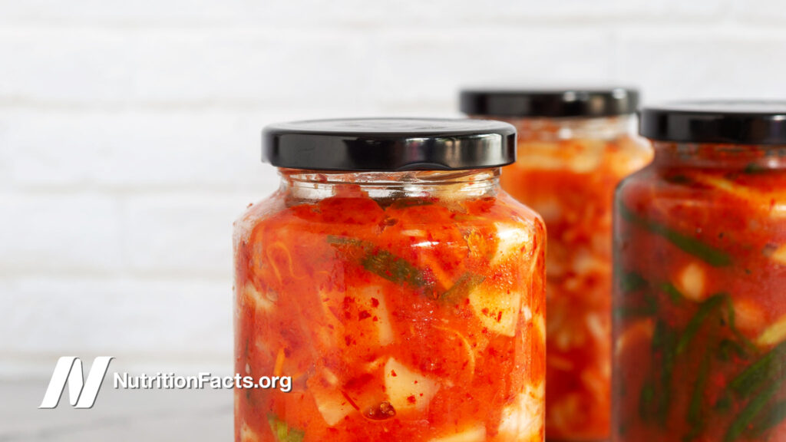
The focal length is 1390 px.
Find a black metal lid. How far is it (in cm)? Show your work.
Position in the image: (389, 144)
Endpoints: (264, 144), (514, 144)
Size in pixels = 514 − 264 = 250 px
Actual size ≈ 7.2 cm
Depth = focal length × actual size ÷ size in pixels = 1390 × 7.2 ÷ 250 = 40.0 cm
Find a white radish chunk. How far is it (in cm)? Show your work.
Position in the image: (407, 387)
Endpoints: (384, 369), (428, 403)
Size in pixels = √((428 − 384)² + (403 − 369)²) = 56 px
Actual size ≈ 1.6 cm
Depth = focal length × actual size ÷ size in pixels = 1390 × 1.6 ÷ 56 = 39.7 cm
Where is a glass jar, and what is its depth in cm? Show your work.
Position in the image: (577, 232)
Endpoints: (563, 90), (586, 440)
Size in pixels = √((586 − 563)² + (440 − 90)²) = 351 px
Actual size ≈ 13.0 cm
Depth = focal length × actual size ÷ size in pixels = 1390 × 13.0 ÷ 351 = 51.5 cm
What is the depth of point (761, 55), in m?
0.651
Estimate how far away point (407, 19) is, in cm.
65.6
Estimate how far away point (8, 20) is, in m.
0.664
